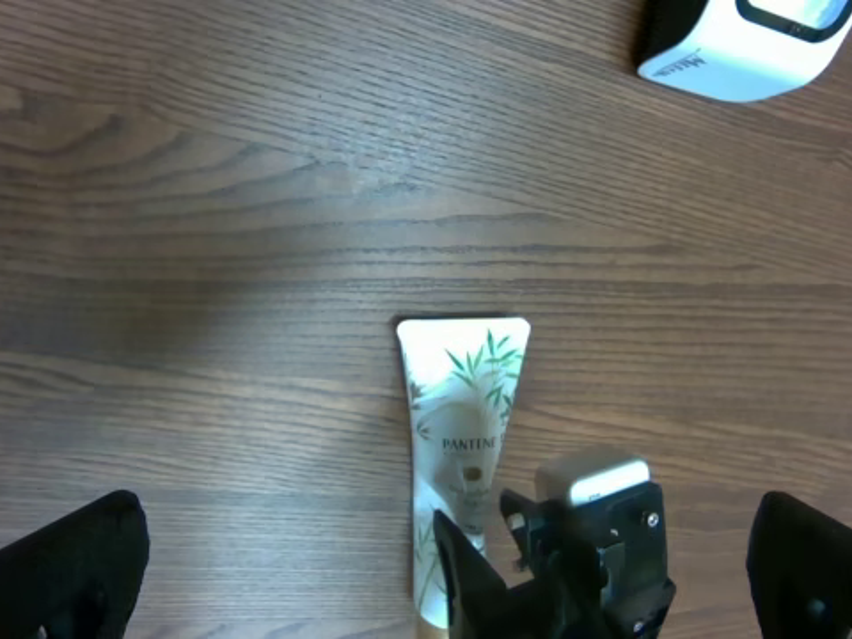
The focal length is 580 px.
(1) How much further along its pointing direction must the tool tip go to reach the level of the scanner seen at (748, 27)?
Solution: In the pointing direction, the distance still to close between the jaws and the scanner seen at (748, 27) is 9.6 inches.
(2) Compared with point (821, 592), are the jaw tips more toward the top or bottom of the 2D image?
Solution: The jaw tips are nearer the top of the 2D image than point (821, 592).
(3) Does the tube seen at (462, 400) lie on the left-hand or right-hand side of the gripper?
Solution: With respect to the fingers, the tube seen at (462, 400) is located on the right.
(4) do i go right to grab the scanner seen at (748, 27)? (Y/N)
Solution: Y
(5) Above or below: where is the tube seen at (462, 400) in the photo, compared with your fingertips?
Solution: In the photo, the tube seen at (462, 400) is above the fingertips.
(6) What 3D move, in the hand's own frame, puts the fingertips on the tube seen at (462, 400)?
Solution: The fingertips will meet the tube seen at (462, 400) after a gripper-frame move of 0.6 inches right, 4.8 inches down and 8.6 inches forward.
